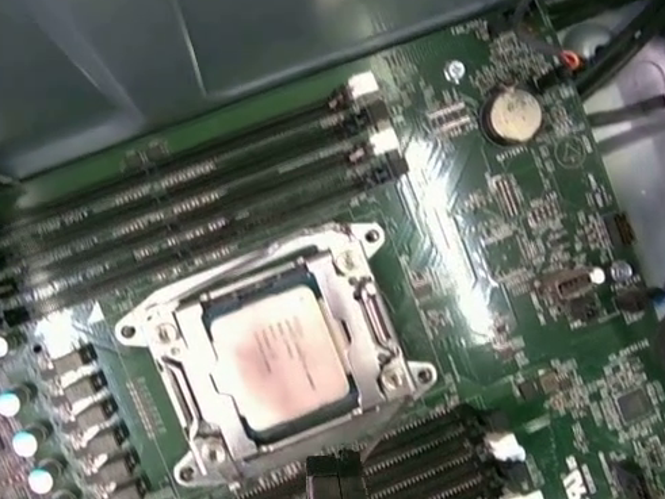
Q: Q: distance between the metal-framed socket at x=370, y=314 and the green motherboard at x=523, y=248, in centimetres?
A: 6.5 cm
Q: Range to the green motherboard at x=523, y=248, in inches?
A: 8.2 in or so.
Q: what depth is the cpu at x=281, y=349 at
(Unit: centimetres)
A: I'd estimate 18.7 cm.
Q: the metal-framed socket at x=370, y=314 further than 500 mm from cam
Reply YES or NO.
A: NO
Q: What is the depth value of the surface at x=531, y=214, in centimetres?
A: I'd estimate 21.0 cm.
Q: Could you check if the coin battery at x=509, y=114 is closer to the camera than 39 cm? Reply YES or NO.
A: YES
